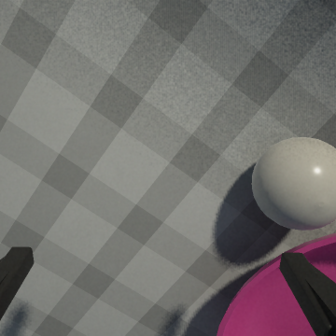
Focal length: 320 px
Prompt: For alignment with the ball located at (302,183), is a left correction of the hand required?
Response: No.

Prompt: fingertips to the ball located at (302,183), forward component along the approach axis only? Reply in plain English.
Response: Counting only the direction the gripper points, the ball located at (302,183) is ahead of the jaw tips by 24 mm.

